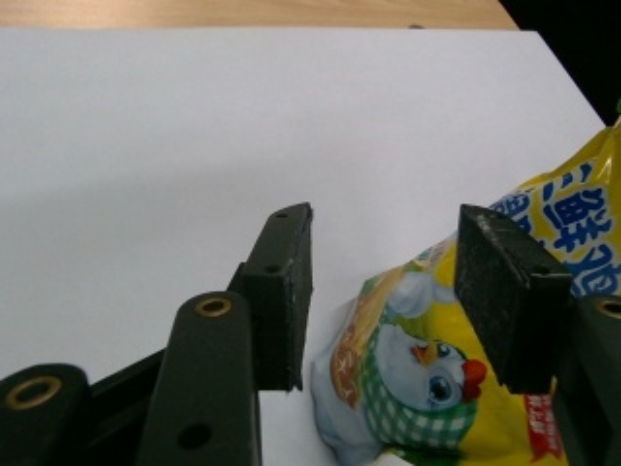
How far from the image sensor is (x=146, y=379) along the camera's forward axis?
0.237ft

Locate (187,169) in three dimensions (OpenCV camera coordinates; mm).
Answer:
(-71, -36, 249)

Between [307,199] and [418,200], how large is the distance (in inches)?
3.81

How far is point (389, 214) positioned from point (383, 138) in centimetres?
7.1

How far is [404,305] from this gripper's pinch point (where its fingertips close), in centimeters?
8.1

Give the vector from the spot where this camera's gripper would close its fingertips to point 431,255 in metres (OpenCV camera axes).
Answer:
(0.040, 0.009, 0.089)

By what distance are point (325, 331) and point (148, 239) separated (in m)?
0.11

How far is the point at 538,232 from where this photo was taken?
0.509 ft

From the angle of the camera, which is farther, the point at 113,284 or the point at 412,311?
the point at 113,284

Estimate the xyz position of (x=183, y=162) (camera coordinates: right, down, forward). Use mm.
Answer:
(-73, -41, 251)

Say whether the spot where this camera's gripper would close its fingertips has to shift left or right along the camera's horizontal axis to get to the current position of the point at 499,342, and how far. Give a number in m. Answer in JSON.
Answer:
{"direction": "right", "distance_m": 0.019}

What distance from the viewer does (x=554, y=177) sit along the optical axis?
0.16 m

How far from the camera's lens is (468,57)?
18.12 inches

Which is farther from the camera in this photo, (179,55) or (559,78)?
(559,78)

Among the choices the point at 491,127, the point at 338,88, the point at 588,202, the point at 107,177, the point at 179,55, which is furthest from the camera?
the point at 491,127

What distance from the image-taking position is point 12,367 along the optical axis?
0.18 meters

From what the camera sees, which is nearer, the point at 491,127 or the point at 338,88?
the point at 338,88

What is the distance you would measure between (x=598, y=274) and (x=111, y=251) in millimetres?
207

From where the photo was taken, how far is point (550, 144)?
45.6 cm

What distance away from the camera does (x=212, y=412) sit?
5.3cm

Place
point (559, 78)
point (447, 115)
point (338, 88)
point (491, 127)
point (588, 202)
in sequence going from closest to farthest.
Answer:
point (588, 202) < point (338, 88) < point (447, 115) < point (491, 127) < point (559, 78)

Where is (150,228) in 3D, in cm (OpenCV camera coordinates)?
(-8.2, -0.3, 22.5)

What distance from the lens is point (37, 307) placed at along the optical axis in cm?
19.0

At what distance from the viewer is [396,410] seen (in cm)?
16.7

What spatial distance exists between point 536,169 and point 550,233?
1.034 feet

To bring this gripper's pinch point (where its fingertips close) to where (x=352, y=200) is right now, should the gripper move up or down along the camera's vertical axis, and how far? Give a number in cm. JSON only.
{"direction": "up", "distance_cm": 2.4}

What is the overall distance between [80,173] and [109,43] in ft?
0.32
